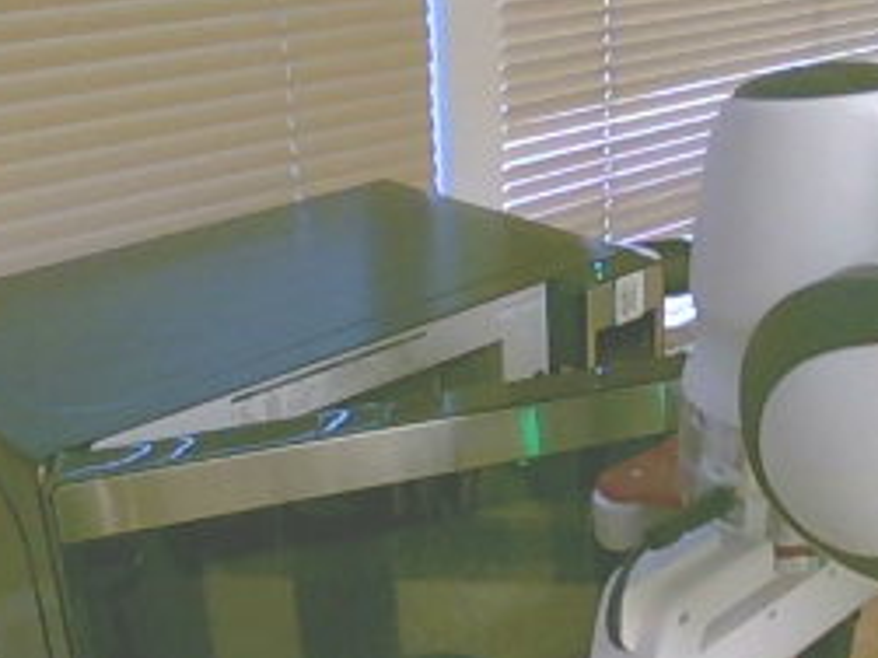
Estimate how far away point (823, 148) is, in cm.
48.4
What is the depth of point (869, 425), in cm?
39.9
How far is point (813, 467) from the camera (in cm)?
41.4
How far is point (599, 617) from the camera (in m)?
0.545
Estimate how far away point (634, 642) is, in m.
0.534
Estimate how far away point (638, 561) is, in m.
0.529
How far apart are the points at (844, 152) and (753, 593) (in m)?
0.186
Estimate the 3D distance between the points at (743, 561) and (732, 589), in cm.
1.2
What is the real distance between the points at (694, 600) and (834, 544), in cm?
11.8
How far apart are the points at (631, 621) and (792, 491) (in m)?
0.129
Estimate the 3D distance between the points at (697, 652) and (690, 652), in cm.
0.5
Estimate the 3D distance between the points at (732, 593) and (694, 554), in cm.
2.3
